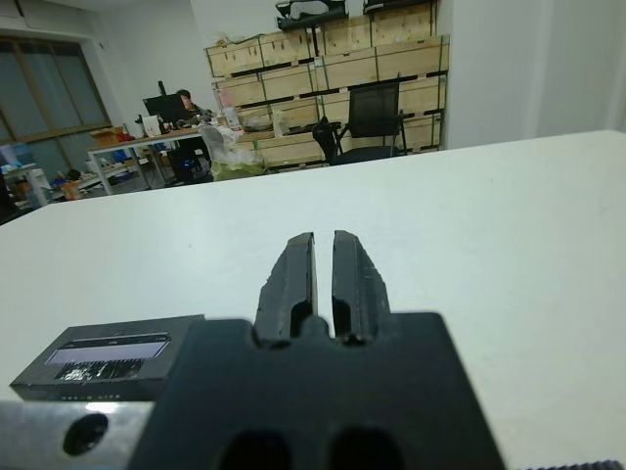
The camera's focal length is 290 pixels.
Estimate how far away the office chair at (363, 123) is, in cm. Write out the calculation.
True size ~ 67.4 cm
Endpoints: (313, 130), (402, 119)
Size in the image = sqrt((402 - 313)**2 + (130 - 119)**2) = 90 px
Depth = focal length * true size / size in the image = 290 * 67.4 / 90 = 217.2 cm
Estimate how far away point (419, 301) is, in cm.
23.8
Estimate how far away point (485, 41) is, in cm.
197.0
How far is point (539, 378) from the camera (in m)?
0.168
